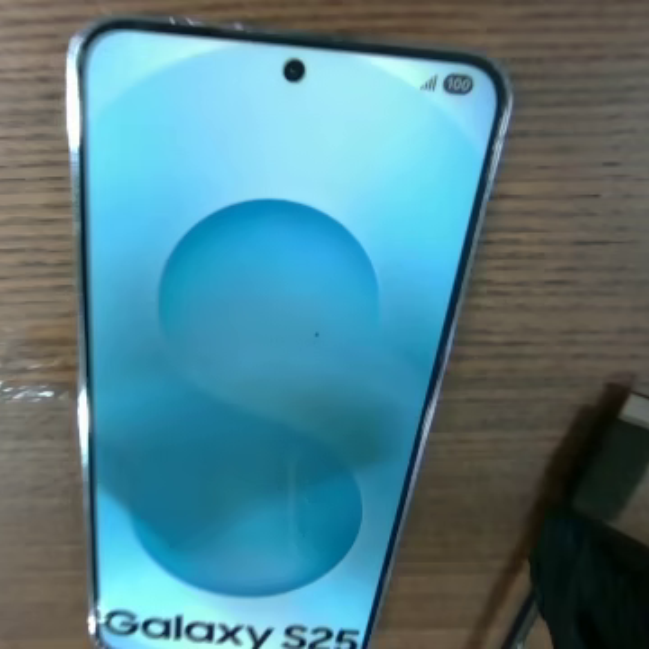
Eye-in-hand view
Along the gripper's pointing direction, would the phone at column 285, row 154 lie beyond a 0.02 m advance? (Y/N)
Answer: Y
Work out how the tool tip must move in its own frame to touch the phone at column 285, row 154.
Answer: right: 0.006 m, then up: 0.055 m, then forward: 0.031 m
